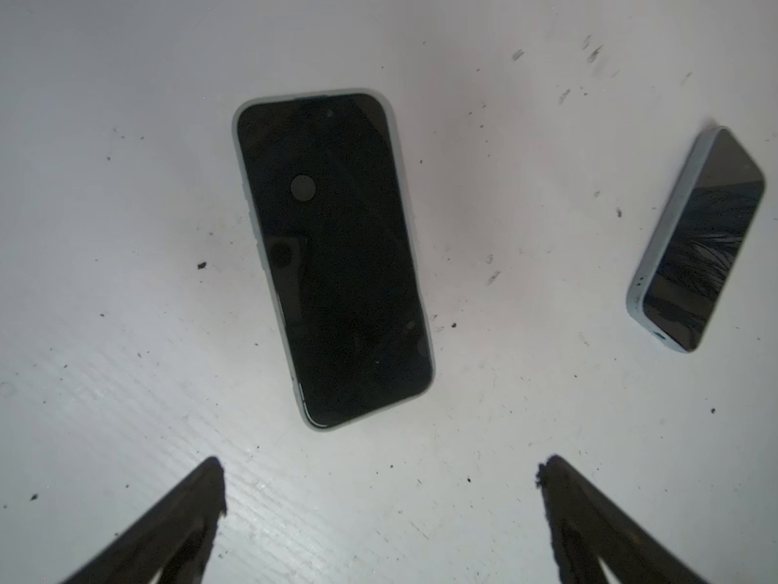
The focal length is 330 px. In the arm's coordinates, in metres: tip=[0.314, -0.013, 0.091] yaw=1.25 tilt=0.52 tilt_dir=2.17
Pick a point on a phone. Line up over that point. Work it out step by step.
Phone: at (708, 213)
Spot straight below the gripper: (329, 386)
Offset right in the image ≈ 0.277 m
Offset up in the image ≈ 0.091 m
Image right, in the arm's axes = (cos(yaw), sin(yaw)) = (cos(1.25), sin(1.25)) = (0.315, 0.949)
Image up, in the arm's axes = (-sin(yaw), cos(yaw)) = (-0.949, 0.315)
Move = offset right * image right + offset up * image up = 0.277 * (0.315, 0.949) + 0.091 * (-0.949, 0.315) = (0.001, 0.292) m
New position = tip + move = (0.314, -0.013) + (0.001, 0.292) = (0.315, 0.279) m
Length of the move = sqrt(0.001^2 + 0.292^2) = 0.292 m
Already lined up (within 0.02 m)? 0.292 >= 0.02, so no
